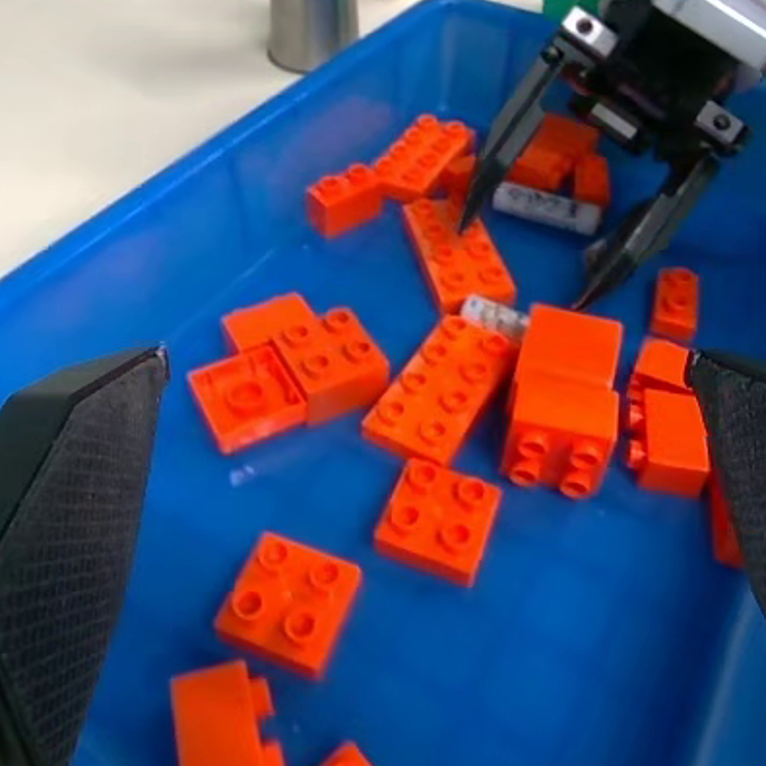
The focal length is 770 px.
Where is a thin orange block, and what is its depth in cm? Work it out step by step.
Location: (439, 516)
Opposite edges: (388, 502), (486, 538)
Apparent span = sqrt((486 - 388)^2 + (538 - 502)^2) = 104 px
Real span: about 3.0 cm
Distance = focal length * real span / apparent span = 770 * 3.0 / 104 = 22.2 cm
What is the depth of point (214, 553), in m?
0.224
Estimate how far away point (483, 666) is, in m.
0.201
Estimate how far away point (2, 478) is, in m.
0.066
